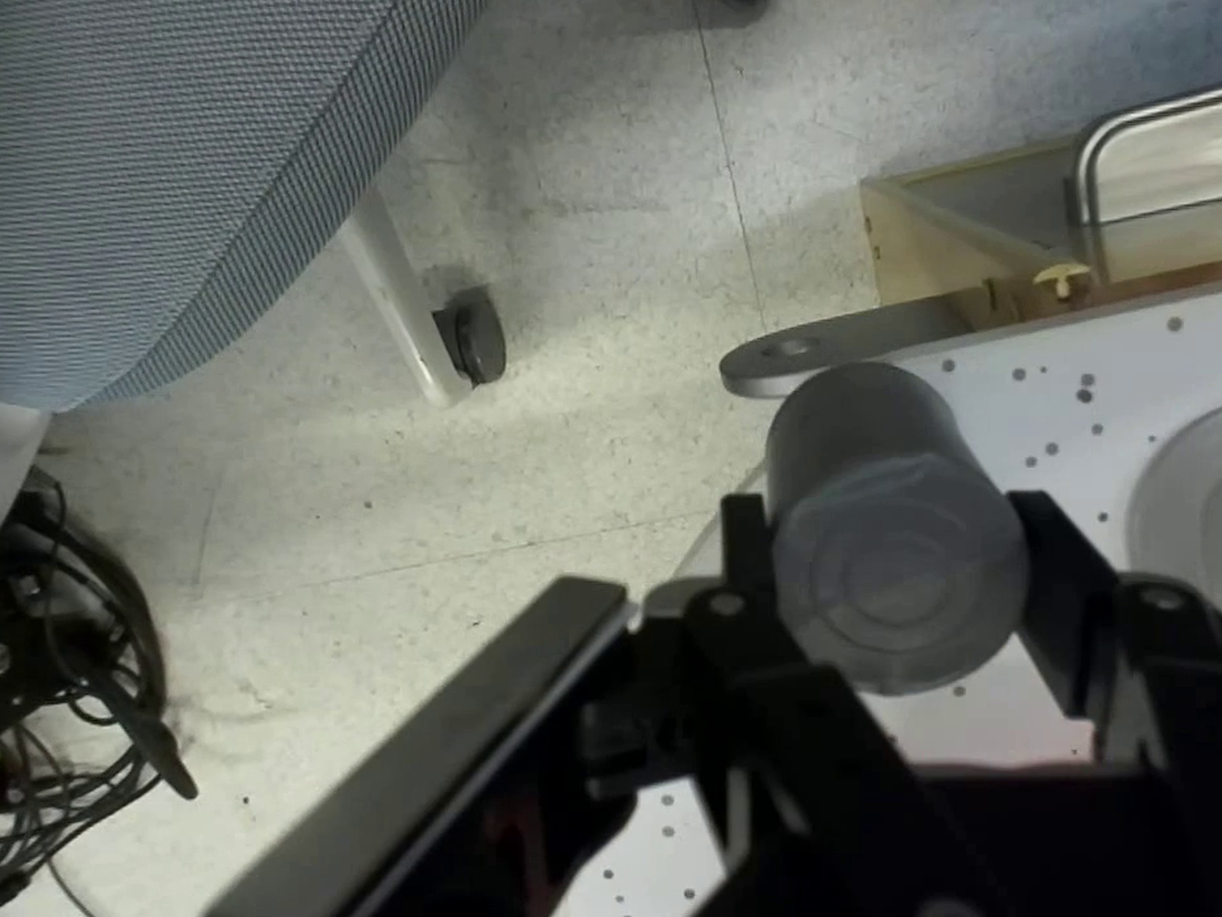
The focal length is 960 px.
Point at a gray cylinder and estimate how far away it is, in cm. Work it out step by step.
Pixel: (901, 542)
Endpoints: (775, 540), (1014, 513)
Span in pixels = √((1014 − 775)² + (540 − 513)²) = 241 px
Real span ≈ 3.6 cm
Depth = focal length × real span ÷ span in pixels = 960 × 3.6 ÷ 241 = 14.3 cm
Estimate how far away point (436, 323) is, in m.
0.729
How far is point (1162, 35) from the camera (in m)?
0.678
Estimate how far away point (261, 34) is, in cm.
29.1
